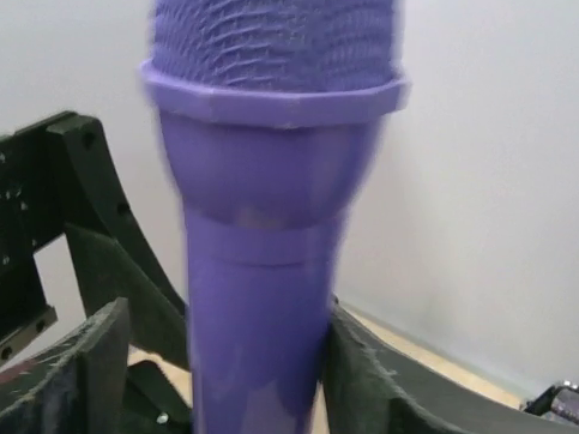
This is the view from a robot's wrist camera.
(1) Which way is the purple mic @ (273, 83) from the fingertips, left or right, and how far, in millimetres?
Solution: 10 right
